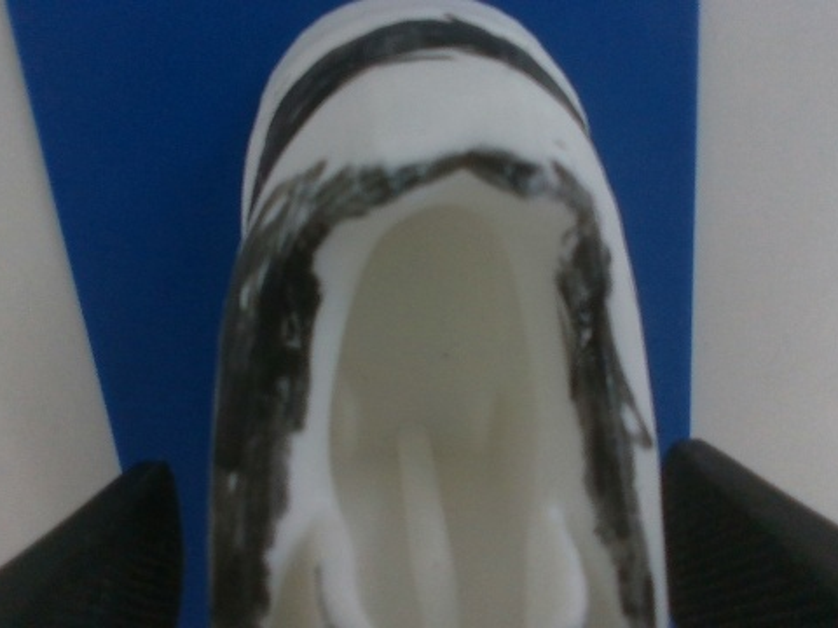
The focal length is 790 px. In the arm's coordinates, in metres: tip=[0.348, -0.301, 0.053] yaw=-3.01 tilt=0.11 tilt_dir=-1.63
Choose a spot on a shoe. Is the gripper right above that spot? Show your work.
Shoe: at (433, 419)
Spot straight below the gripper: (413, 424)
Gap right in the image ≈ 0.001 m
Gap up in the image ≈ 0.027 m
Image right, in the arm's axes = (cos(yaw), sin(yaw)) = (cos(-3.01), sin(-3.01)) = (-0.991, -0.131)
Image up, in the arm's axes = (-sin(yaw), cos(yaw)) = (0.131, -0.991)
Move = gap right × image right + gap up × image up = 0.001 × (-0.991, -0.131) + 0.027 × (0.131, -0.991) = (0.003, -0.027) m
Target = tip + move = (0.348, -0.301) + (0.003, -0.027) = (0.351, -0.328) m
Distance to move = √(0.003² + (-0.027)²) = 0.027 m
Lined up (within 0.02 m)? 0.027 ≥ 0.02, so no
